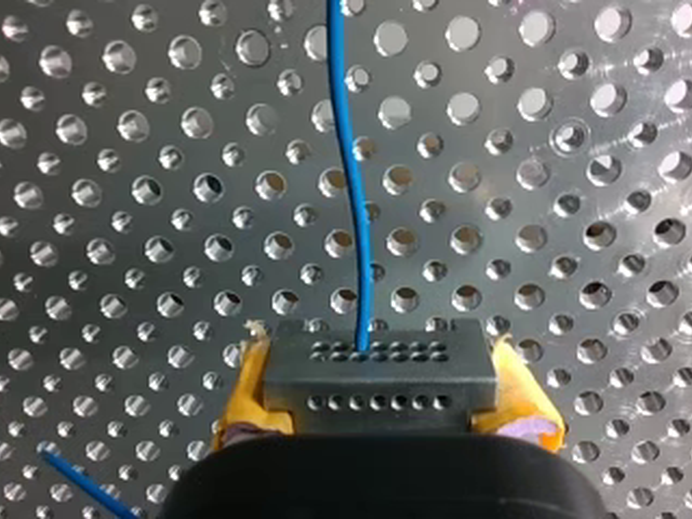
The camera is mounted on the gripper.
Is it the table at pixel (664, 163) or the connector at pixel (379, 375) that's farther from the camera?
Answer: the table
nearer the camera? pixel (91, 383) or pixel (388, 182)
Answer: pixel (388, 182)
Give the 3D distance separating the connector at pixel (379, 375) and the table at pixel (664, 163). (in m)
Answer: roughly 0.124 metres
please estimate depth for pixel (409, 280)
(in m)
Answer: roughly 0.211 metres
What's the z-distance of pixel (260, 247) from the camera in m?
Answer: roughly 0.213 metres
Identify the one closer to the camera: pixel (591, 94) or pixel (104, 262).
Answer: pixel (591, 94)
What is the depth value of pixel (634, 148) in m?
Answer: roughly 0.188 metres
